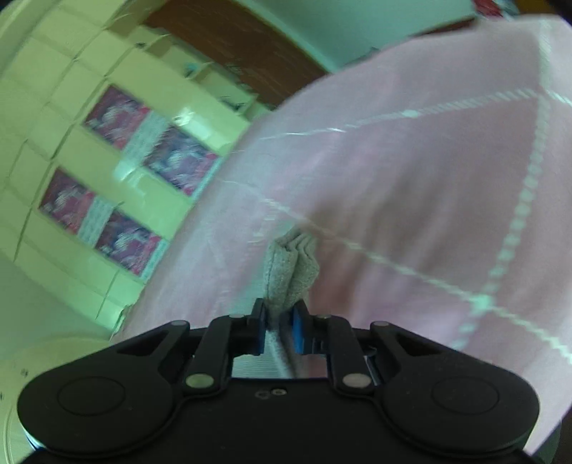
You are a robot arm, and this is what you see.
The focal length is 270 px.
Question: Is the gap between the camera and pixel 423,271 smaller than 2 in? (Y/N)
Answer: N

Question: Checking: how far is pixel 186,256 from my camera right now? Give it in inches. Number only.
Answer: 28

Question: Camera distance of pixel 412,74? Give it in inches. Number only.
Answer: 10

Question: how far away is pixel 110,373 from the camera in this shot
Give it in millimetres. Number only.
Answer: 52

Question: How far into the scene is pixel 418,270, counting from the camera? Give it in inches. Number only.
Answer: 6

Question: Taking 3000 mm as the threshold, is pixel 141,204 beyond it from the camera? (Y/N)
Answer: N

